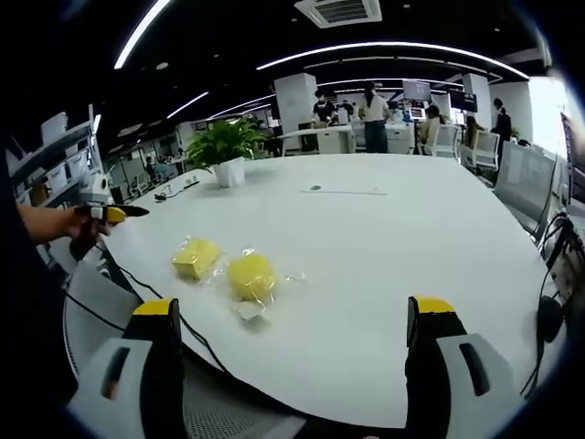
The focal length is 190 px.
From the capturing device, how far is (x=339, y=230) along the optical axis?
432 mm

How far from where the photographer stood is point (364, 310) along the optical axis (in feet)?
0.77

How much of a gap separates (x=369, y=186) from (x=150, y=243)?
80.5 centimetres

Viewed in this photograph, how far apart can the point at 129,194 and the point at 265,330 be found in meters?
6.11

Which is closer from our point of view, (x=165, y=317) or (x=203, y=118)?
(x=165, y=317)

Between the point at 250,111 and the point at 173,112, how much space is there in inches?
98.73

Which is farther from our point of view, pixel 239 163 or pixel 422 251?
pixel 239 163

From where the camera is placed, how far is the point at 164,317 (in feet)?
0.24

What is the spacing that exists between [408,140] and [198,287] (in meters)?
3.27

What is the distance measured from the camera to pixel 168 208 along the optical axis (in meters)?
0.85

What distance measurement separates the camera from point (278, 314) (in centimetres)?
25.5

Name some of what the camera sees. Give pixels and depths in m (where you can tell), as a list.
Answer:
- dark cable (211,351)
- squarish block (196,258): 0.352 m

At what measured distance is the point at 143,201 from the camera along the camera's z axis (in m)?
1.20

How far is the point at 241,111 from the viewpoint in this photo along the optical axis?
5.36 m

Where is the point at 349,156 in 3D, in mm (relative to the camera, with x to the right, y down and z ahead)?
(358, -384, 1161)

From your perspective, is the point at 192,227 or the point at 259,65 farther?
the point at 259,65

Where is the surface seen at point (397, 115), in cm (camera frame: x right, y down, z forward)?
(284.2, -278.1, 422.4)

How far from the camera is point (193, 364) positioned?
7.04 inches
